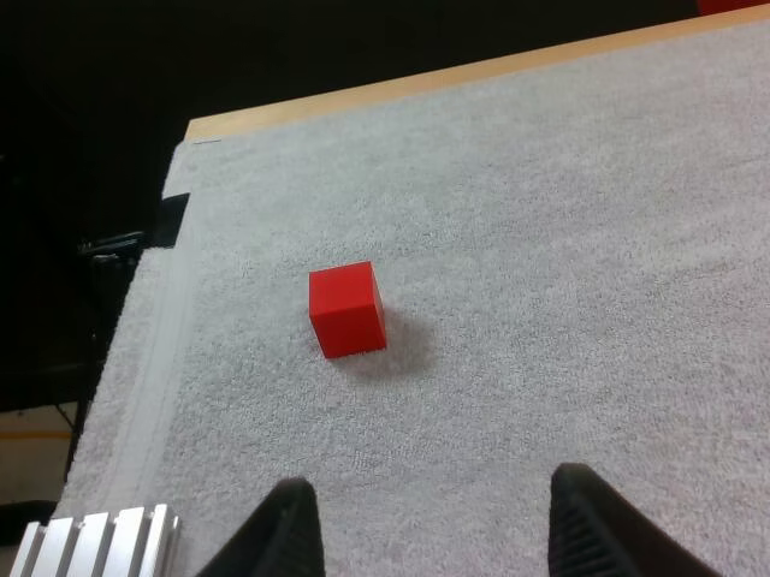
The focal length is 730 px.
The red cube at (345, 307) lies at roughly 420 mm from the camera.
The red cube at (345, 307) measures 42 mm across.
